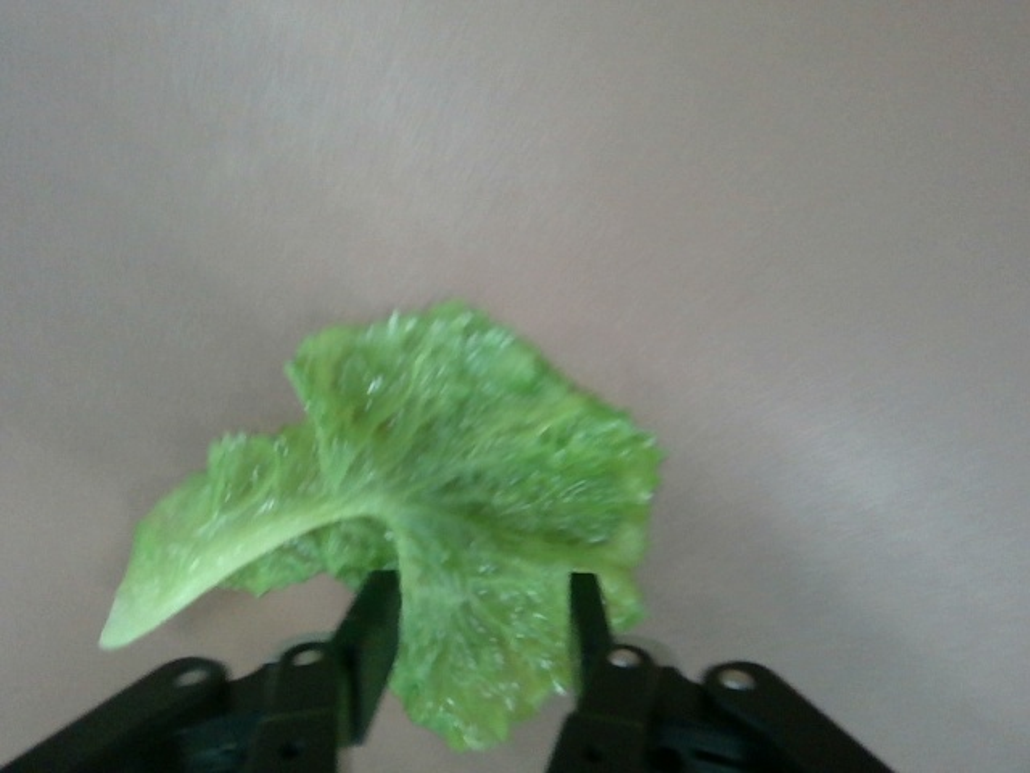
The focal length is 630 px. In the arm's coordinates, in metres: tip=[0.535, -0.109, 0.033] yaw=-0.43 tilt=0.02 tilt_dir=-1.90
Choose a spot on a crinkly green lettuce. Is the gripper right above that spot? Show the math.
Crinkly green lettuce: pixel (448, 462)
Going straight down, the gripper lands at: (485, 597)
Offset right in the picture: about -0.010 m
Offset up in the picture: about 0.039 m
Picture right, in the arm's axes = (cos(yaw), sin(yaw)) = (cos(-0.43), sin(-0.43)) = (0.909, -0.417)
Picture up, in the arm's axes = (-sin(yaw), cos(yaw)) = (0.417, 0.909)
Move = offset right * picture right + offset up * picture up = -0.010 * (0.909, -0.417) + 0.039 * (0.417, 0.909) = (0.007, 0.040) m
Target = tip + move = (0.535, -0.109) + (0.007, 0.040) = (0.542, -0.069) m
Length of the move = sqrt(0.007^2 + 0.040^2) = 0.041 m
Lined up (within 0.02 m)? 0.041 >= 0.02, so no
